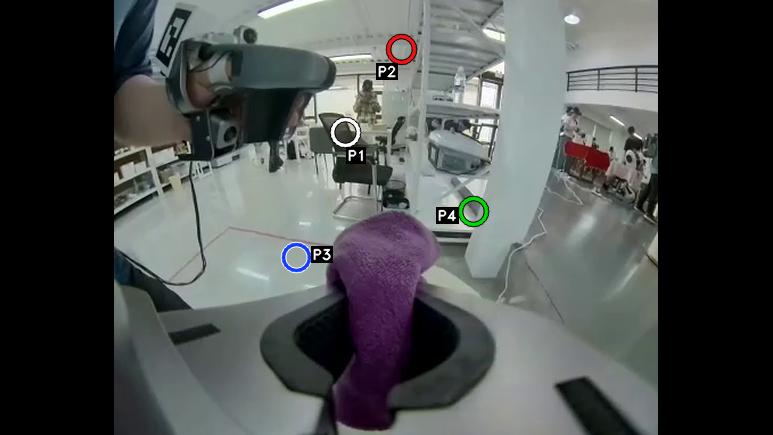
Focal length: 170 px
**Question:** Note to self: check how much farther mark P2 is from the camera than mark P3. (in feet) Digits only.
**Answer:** 5.4

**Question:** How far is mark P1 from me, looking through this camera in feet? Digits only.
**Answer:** 5.0

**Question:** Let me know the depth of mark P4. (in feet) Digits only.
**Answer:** 4.8

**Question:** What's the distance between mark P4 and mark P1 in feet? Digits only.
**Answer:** 4.6

